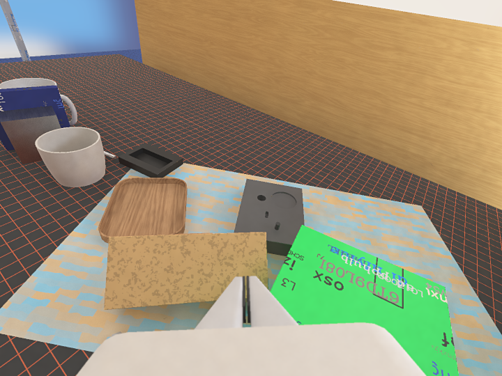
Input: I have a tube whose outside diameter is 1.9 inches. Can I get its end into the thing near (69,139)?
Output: yes
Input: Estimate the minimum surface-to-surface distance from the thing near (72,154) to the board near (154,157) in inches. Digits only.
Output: 1.0
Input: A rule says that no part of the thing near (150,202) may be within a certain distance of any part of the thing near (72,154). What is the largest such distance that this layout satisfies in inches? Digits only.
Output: 1.7
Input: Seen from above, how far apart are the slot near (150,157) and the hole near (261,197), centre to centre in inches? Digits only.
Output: 9.6
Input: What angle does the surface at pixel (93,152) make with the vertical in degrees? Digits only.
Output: 1
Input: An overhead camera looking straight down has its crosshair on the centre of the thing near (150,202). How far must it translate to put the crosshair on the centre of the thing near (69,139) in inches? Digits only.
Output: 6.4
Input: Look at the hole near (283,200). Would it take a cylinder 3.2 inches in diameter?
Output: no
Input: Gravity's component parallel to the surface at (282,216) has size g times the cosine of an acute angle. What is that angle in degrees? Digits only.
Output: 90
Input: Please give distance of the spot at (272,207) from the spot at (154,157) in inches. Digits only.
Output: 11.0
